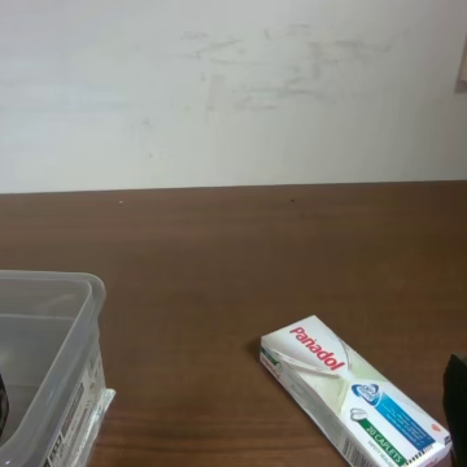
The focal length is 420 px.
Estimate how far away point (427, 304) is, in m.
0.378
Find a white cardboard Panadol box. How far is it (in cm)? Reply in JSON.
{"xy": [380, 430], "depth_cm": 23.7}
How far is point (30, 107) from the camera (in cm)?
57.4
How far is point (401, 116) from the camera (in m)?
0.574
